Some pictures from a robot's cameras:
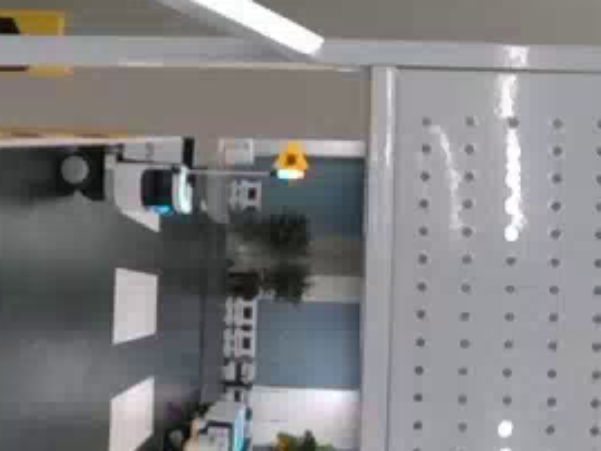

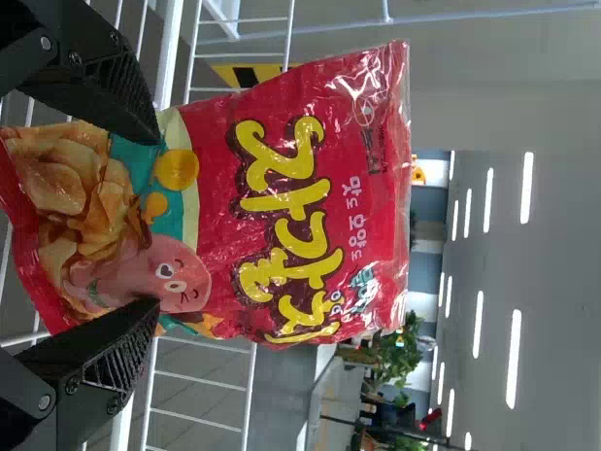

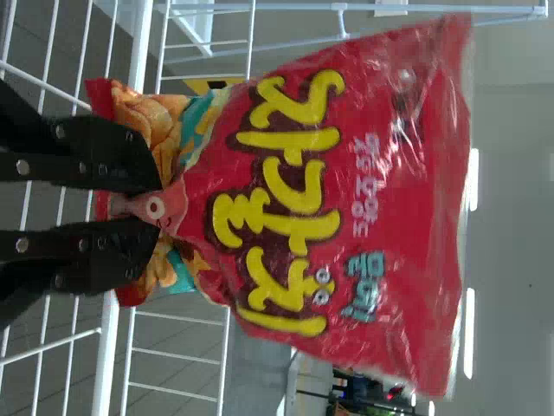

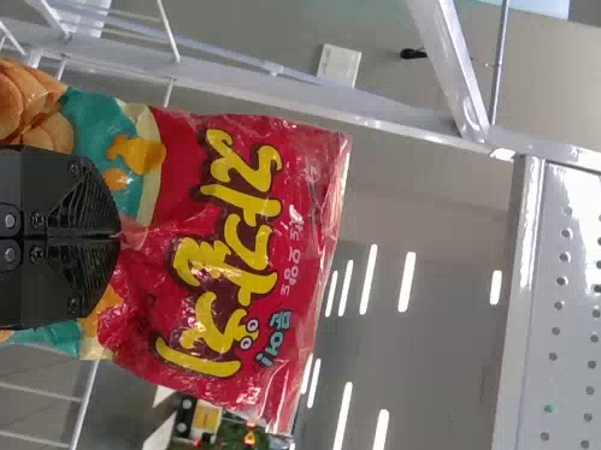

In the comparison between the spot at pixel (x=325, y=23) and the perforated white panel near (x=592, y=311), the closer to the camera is the perforated white panel near (x=592, y=311).
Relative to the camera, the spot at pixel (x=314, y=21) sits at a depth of 1.49m.
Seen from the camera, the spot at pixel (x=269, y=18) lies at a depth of 1.48m.
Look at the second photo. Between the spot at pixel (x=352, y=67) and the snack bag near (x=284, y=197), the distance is 0.07m.
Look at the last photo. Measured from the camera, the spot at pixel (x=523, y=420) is 0.29m away.
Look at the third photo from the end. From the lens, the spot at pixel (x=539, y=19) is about 1.16m away.
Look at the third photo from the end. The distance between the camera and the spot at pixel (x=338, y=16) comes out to 1.34m.
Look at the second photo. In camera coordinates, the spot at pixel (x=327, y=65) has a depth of 0.18m.
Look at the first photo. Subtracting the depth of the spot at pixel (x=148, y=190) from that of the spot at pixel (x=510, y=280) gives -4.03m.
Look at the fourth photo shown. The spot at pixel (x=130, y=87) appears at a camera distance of 1.39m.
